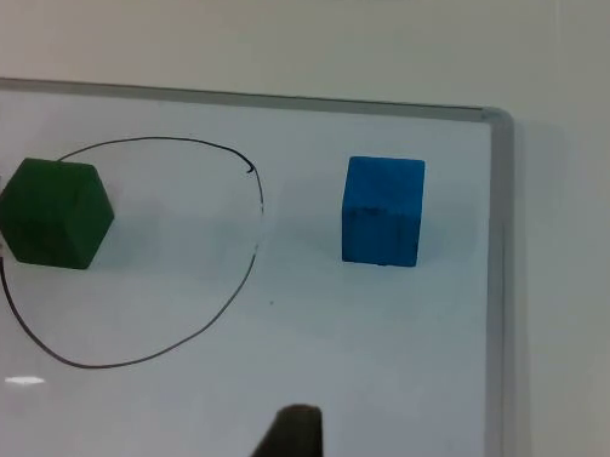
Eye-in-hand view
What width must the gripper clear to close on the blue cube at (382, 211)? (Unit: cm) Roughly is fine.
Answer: approx. 5 cm
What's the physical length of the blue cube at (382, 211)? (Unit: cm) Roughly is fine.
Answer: approx. 7 cm
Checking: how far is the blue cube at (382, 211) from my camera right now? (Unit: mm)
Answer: approx. 444 mm
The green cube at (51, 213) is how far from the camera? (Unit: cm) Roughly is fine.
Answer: approx. 45 cm
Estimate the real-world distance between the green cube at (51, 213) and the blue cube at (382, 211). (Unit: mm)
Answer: approx. 200 mm
